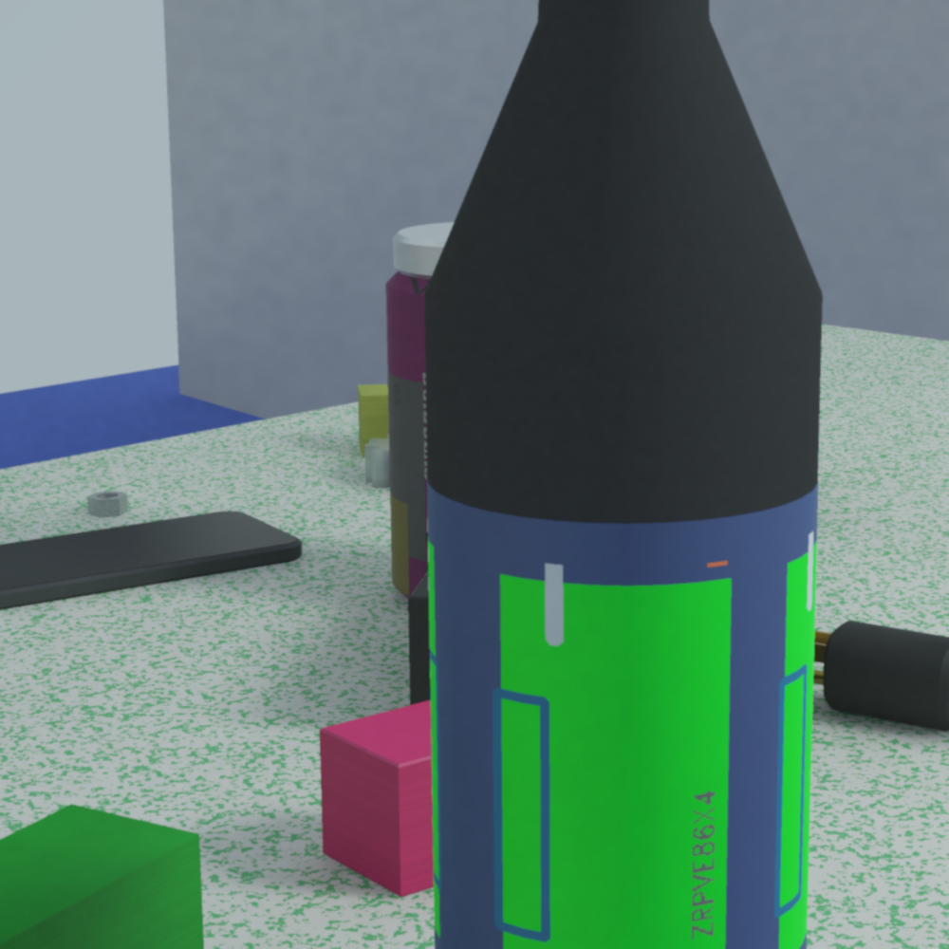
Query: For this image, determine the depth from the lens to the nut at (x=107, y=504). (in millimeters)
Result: 1011 mm
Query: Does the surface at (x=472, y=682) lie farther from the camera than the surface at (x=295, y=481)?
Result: no
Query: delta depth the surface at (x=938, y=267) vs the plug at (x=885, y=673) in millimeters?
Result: 3025 mm
